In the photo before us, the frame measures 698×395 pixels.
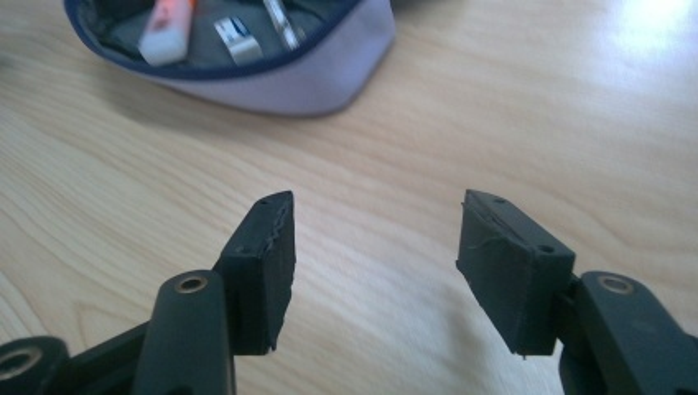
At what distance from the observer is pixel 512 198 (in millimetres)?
145

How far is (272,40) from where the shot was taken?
233mm

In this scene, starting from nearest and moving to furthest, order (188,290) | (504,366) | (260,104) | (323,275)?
(188,290) < (504,366) < (323,275) < (260,104)

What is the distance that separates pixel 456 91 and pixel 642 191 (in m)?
0.093

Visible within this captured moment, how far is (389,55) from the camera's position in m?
0.217

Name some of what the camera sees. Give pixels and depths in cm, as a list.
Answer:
- marker [168, 27]: 21.6 cm
- pencil case [303, 78]: 17.0 cm

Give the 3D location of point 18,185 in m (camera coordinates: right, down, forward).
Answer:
(-0.182, -0.007, 0.197)

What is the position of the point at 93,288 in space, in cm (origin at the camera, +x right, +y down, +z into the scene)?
(-10.7, 3.9, 14.9)

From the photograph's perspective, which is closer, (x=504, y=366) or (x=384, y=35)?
(x=504, y=366)

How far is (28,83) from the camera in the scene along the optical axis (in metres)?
0.265

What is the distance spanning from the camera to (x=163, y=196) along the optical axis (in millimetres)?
175

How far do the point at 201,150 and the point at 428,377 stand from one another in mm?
154

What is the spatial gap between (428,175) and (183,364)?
12.8 cm

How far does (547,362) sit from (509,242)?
0.197 ft

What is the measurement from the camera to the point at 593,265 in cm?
12.4

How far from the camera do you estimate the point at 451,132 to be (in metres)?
0.171

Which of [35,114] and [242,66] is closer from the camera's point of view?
[242,66]

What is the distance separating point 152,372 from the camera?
0.157 feet
